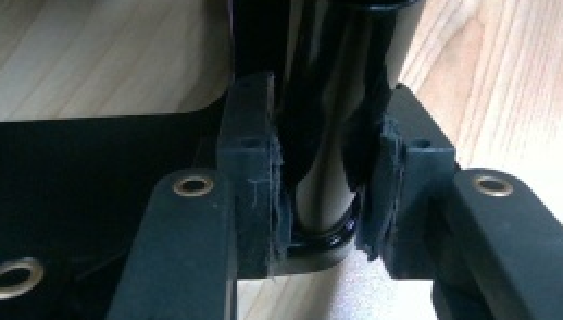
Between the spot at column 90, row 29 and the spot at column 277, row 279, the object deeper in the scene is the spot at column 90, row 29.
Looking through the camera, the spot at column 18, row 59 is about 14.2cm away.
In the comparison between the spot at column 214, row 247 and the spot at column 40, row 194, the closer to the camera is the spot at column 214, row 247.
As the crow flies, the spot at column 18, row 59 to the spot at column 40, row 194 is 6.0cm.
